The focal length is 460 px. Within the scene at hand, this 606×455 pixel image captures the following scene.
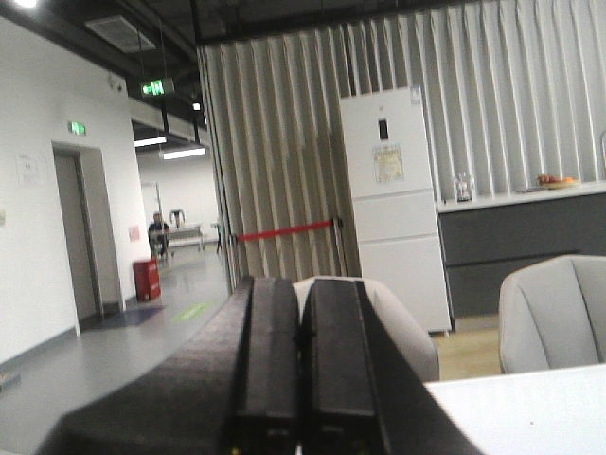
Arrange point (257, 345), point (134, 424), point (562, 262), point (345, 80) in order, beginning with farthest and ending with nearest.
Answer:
1. point (345, 80)
2. point (562, 262)
3. point (257, 345)
4. point (134, 424)

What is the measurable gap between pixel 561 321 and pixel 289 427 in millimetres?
1176

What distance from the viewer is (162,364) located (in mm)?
78

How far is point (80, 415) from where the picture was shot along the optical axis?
67 millimetres

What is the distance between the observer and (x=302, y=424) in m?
0.073

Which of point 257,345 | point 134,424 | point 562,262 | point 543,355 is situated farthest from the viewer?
point 562,262

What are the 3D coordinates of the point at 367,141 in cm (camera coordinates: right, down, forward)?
(42.8, -43.2, 310.5)

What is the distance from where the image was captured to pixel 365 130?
309.7 centimetres

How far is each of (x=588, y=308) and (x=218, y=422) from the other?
1.225m

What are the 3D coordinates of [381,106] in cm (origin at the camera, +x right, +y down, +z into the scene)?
(50.9, -65.7, 306.5)

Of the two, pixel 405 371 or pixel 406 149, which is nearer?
pixel 405 371

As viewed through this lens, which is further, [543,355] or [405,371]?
[543,355]

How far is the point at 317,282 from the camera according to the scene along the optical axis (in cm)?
11.0

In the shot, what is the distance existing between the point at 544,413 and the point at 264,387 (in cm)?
82.9

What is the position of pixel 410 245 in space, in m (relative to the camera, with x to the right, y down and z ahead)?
(0.727, 0.263, 3.166)

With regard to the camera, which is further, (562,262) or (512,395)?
(562,262)

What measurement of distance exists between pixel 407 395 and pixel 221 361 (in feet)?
0.103

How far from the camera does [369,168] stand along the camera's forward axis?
3.128 meters

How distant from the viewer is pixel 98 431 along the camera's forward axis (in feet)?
0.210

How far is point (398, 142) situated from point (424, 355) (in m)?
2.161

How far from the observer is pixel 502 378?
89.1 cm

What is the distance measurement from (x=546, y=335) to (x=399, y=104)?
2215 millimetres

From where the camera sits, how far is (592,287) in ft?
3.543
